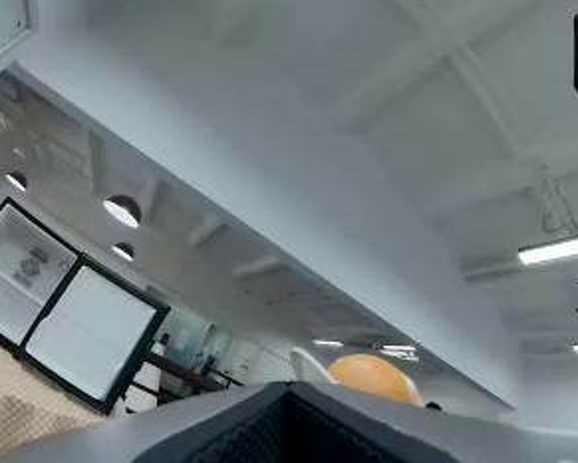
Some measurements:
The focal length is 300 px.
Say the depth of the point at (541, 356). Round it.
About 4.1m.
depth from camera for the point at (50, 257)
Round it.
About 1.1m.
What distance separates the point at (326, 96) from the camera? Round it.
About 2.9m.
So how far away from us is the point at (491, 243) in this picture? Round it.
About 3.3m.
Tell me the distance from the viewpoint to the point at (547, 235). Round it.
About 2.8m.
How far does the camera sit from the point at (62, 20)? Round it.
About 1.8m.
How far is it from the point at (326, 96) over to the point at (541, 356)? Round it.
About 5.5m.
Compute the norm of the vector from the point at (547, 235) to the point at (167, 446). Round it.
About 4.0m.
